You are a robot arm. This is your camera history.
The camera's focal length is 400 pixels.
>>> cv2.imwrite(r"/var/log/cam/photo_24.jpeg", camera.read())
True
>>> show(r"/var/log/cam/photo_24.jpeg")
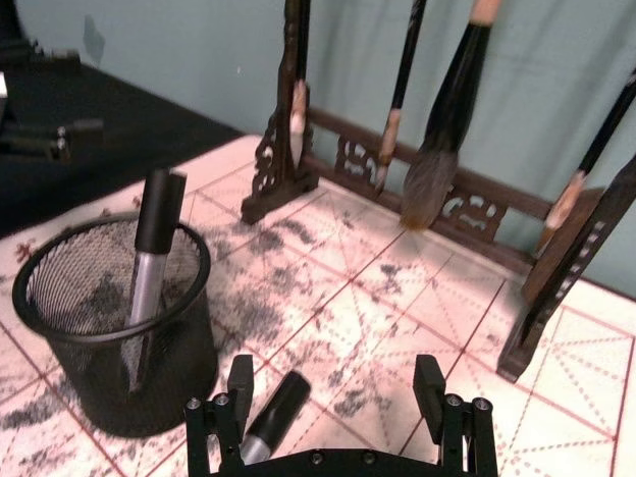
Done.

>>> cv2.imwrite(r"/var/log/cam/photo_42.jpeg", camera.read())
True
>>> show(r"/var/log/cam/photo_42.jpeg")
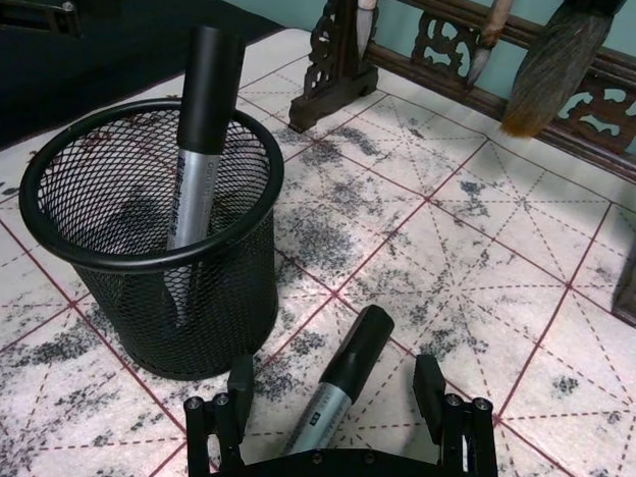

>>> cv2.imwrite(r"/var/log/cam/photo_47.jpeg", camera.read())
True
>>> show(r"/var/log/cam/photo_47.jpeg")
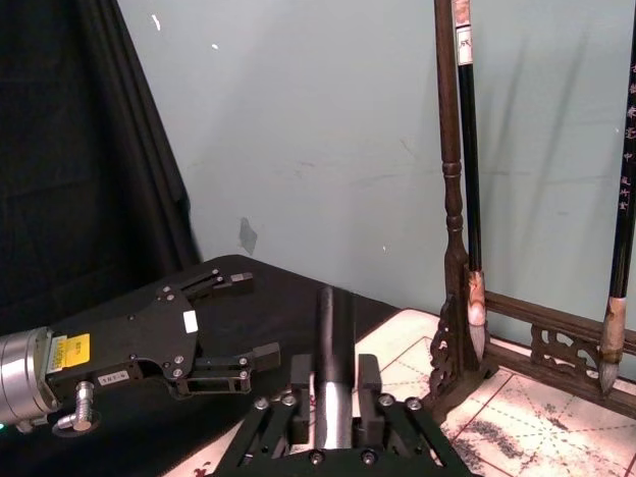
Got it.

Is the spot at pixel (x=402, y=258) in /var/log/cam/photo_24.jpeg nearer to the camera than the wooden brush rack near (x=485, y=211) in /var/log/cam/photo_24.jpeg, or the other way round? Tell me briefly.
Pretty sure it's the wooden brush rack near (x=485, y=211) in /var/log/cam/photo_24.jpeg.

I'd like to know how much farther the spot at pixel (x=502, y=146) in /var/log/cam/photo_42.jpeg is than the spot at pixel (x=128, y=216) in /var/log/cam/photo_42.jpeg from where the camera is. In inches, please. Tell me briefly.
About 3.9 inches further away.

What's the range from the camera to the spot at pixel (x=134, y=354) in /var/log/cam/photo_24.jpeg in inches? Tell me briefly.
7.1 inches.

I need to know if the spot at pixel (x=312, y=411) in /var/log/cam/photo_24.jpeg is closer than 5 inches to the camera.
no

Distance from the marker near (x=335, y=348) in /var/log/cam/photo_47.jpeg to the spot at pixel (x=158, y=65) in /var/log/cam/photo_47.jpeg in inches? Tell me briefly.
Somewhere around 30.8 inches.

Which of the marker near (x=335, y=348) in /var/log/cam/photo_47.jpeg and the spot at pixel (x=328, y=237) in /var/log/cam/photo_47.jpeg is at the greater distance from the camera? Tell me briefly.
The spot at pixel (x=328, y=237) in /var/log/cam/photo_47.jpeg lies farther out.

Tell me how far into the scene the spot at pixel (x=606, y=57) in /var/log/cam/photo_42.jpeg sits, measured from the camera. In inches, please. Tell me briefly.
Roughly 8.0 inches from the viewpoint.

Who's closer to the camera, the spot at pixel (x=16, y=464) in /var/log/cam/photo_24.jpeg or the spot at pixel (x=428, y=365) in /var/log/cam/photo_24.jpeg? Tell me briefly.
The spot at pixel (x=428, y=365) in /var/log/cam/photo_24.jpeg.

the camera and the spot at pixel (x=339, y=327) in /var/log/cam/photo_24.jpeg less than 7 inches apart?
no

